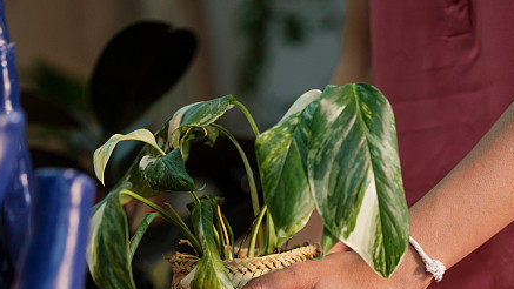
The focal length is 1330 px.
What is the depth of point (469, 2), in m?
1.164
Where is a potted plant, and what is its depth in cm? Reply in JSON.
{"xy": [220, 262], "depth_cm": 90.3}
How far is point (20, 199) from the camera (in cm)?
109.6
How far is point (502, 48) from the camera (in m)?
1.127
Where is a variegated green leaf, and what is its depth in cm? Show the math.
Position in the image: (359, 173)
Edges: (340, 86), (382, 274)
Size in the image = √((382 - 340)² + (274 - 86)²) = 193 px
Physical size ≈ 12.5 cm
Distance = focal length × physical size / size in the image = 1330 × 12.5 / 193 = 86.1 cm
